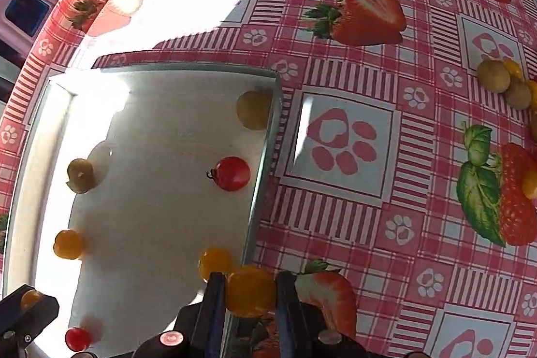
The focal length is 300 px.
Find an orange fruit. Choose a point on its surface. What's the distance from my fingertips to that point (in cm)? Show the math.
Where the fingertips would meet: pixel (250, 289), depth ≈ 12.9 cm
Orange fruit: pixel (251, 290), depth ≈ 11.3 cm
Ahead = object depth - fingertip depth = 11.3 - 12.9 = -1.6 cm
Right of the fingertips ≈ 0.0 cm
Down from the fingertips ≈ -0.4 cm
Total distance = √(ahead² + right² + down²) = √((-1.6)² + 0.0² + (-0.4)²) = 1.6 cm
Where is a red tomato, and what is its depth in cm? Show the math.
Location: (230, 175)
Edges: (219, 187), (244, 160)
Apparent size = √((244 - 219)² + (187 - 160)²) = 37 px
Physical size ≈ 2.2 cm
Distance from the camera = focal length × physical size / apparent size = 300 × 2.2 / 37 = 17.8 cm
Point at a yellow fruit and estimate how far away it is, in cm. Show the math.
Location: (216, 260)
Edges: (198, 268), (231, 256)
Apparent size = √((231 - 198)² + (268 - 256)²) = 35 px
Physical size ≈ 2.1 cm
Distance from the camera = focal length × physical size / apparent size = 300 × 2.1 / 35 = 18.0 cm
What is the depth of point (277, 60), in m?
0.20
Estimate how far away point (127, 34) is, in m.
0.24
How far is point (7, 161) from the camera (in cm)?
21.5
